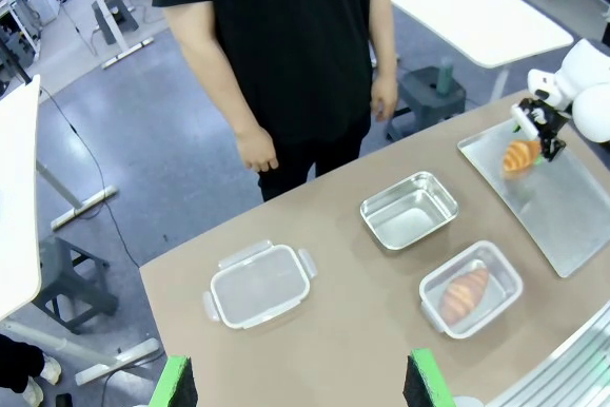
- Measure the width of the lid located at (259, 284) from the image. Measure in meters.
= 0.210
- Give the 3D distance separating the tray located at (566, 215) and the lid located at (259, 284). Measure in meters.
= 0.729
